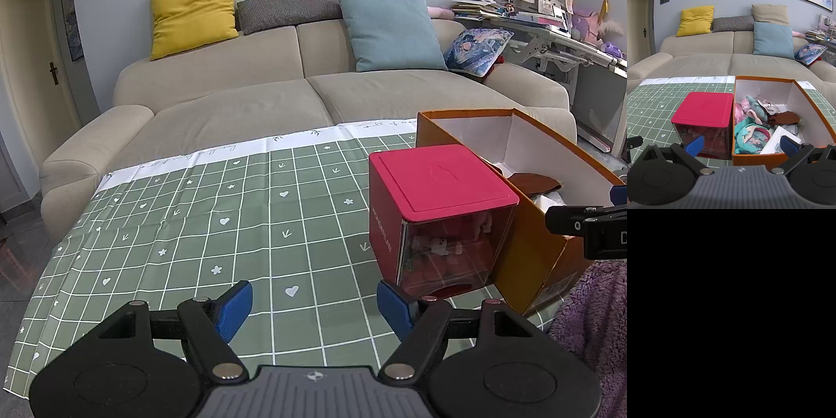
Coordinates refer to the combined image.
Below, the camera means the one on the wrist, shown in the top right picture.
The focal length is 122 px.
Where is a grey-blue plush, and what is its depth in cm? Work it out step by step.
Position in the image: (756, 107)
Edges: (747, 95), (767, 122)
Apparent span = sqrt((767 - 747)^2 + (122 - 95)^2) = 34 px
Real span: about 9.8 cm
Distance from the camera = focal length * real span / apparent span = 122 * 9.8 / 34 = 35.2 cm
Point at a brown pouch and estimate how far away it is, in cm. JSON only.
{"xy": [786, 117], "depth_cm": 34.8}
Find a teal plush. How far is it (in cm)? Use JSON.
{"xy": [752, 136], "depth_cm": 30.3}
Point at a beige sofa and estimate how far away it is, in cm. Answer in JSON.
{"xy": [728, 63], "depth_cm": 88.0}
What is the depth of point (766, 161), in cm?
16.8
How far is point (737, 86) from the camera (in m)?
0.403
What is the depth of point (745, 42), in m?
1.155
